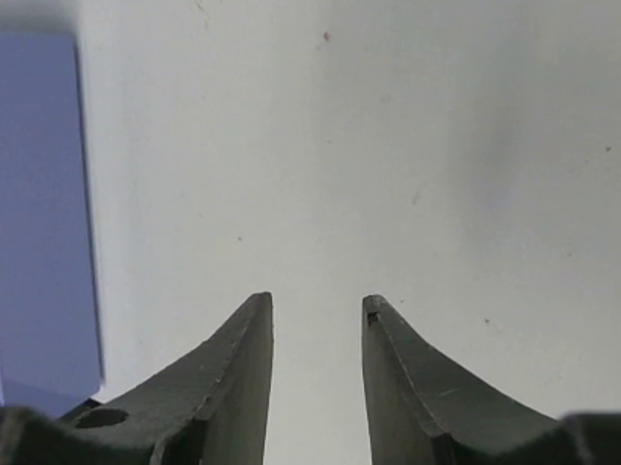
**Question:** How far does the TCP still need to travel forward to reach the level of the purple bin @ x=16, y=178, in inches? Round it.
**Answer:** 5

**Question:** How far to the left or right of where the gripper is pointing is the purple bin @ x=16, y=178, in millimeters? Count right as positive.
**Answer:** -155

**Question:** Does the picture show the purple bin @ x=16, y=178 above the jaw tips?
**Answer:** yes

